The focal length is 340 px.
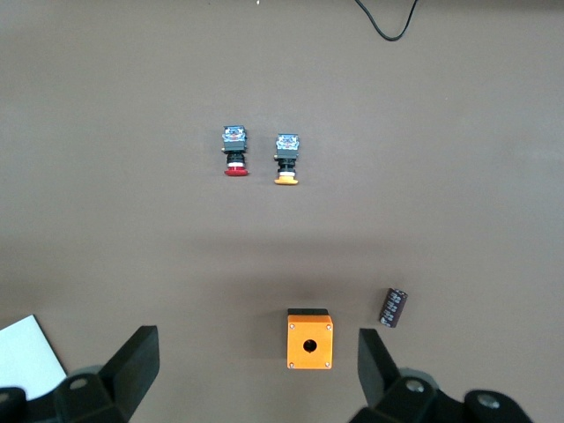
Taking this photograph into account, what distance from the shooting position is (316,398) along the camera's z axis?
0.619m

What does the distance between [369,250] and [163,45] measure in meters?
0.490

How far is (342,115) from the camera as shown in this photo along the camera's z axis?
0.572 meters

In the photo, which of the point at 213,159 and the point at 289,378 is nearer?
the point at 213,159

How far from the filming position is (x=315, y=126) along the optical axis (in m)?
0.574

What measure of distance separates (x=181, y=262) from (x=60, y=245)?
0.700 feet

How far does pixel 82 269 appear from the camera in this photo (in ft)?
1.952

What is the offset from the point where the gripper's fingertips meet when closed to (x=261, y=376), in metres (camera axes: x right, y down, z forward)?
(-0.031, 0.237, 0.451)

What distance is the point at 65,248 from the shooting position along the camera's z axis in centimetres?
59.2

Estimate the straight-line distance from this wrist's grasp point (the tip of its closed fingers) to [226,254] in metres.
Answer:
0.439

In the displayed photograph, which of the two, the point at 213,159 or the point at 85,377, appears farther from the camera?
the point at 213,159

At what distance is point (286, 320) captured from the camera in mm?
605

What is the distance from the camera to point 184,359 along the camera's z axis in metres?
0.611

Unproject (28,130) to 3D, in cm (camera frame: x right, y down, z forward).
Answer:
(-43.3, -13.9, 57.2)

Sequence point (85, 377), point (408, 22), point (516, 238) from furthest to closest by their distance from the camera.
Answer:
point (516, 238), point (408, 22), point (85, 377)

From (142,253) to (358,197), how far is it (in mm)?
387

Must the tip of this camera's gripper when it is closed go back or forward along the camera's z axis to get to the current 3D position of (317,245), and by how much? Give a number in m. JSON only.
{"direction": "forward", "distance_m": 0.429}

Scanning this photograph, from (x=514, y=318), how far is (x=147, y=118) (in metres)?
0.733

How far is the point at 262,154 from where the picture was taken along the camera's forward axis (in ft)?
1.895

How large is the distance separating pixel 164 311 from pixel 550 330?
0.694m

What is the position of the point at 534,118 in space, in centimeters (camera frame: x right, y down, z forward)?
(42.6, -16.1, 57.4)

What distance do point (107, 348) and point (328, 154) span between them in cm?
52.3

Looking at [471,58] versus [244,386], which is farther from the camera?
[244,386]

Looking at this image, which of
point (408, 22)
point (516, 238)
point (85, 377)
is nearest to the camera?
point (85, 377)

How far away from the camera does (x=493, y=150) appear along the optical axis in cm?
57.9

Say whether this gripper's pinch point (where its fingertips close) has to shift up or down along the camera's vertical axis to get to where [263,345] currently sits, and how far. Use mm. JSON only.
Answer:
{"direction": "down", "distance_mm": 177}

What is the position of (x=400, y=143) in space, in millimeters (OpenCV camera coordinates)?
(197, -118, 577)
